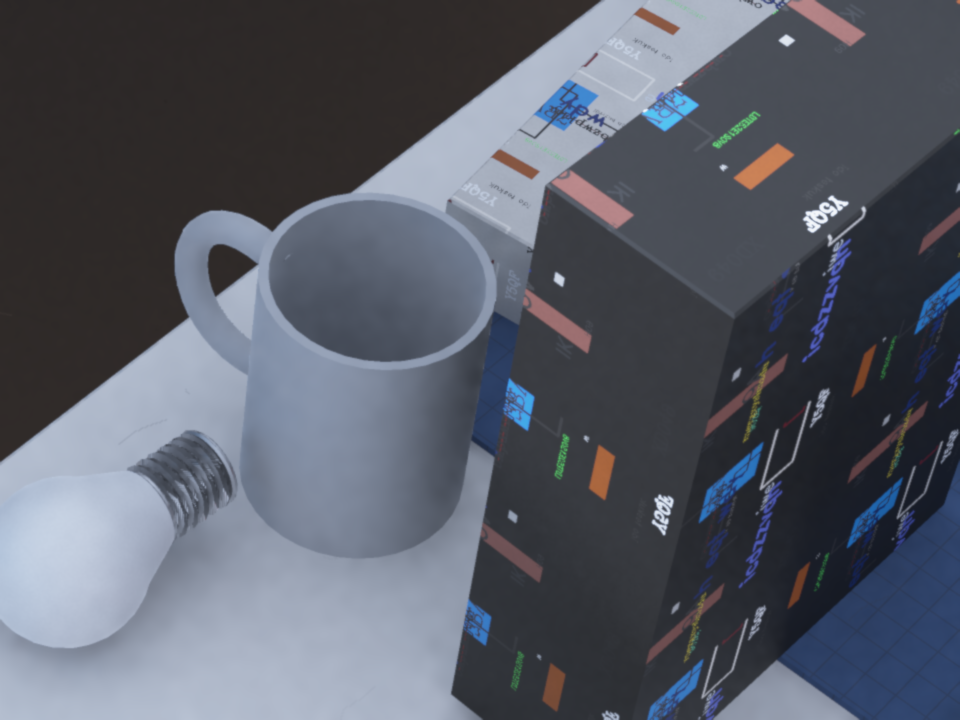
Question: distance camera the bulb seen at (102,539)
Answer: Approx. 96.7 cm

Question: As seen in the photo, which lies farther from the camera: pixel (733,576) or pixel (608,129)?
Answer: Pixel (608,129)

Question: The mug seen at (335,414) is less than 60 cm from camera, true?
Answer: No

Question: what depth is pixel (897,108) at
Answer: Approx. 87.0 cm

